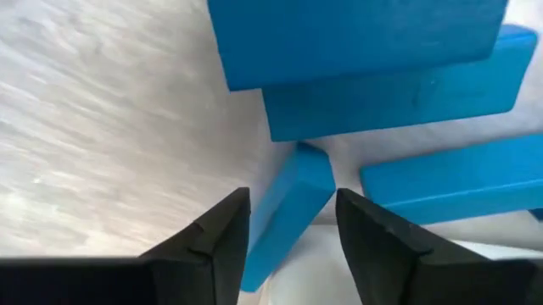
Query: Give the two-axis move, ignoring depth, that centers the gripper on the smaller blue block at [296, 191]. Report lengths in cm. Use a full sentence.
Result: Aligning the claw with the smaller blue block in the gripper's frame takes 0.2 centimetres left and 1.0 centimetres up.
